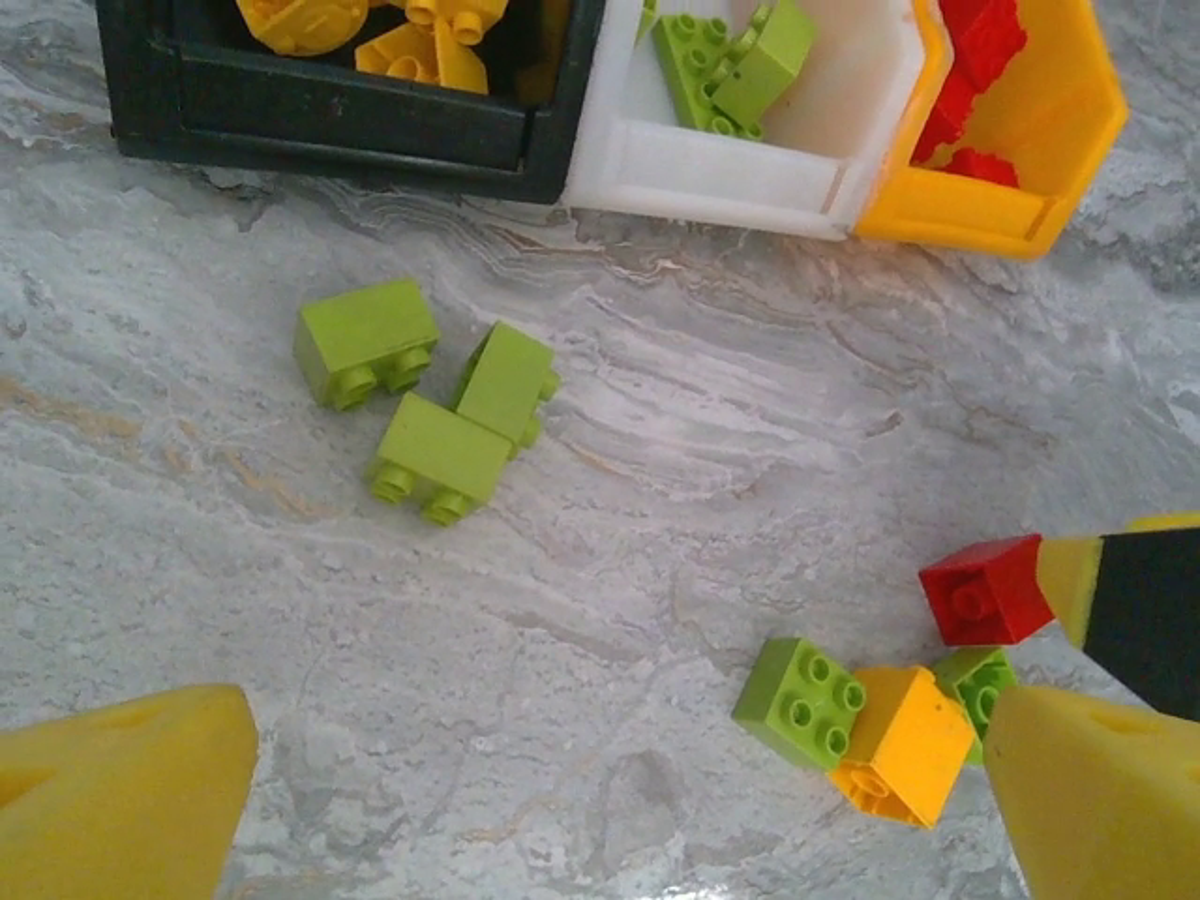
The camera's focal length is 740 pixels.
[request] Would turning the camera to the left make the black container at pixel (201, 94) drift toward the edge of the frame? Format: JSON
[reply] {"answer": "no"}
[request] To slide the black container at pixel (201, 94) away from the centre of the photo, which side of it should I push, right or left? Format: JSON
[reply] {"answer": "right"}
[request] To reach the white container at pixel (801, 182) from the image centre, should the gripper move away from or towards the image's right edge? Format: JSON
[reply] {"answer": "towards"}
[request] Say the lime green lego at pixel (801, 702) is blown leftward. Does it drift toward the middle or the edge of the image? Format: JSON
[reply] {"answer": "the middle"}
